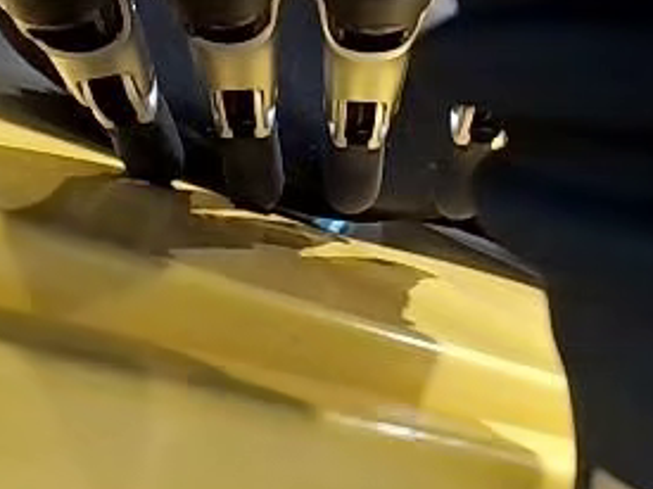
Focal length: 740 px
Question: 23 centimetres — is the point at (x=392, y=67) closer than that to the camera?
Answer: yes

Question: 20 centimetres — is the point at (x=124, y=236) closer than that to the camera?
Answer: yes

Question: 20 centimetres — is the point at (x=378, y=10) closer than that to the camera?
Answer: yes

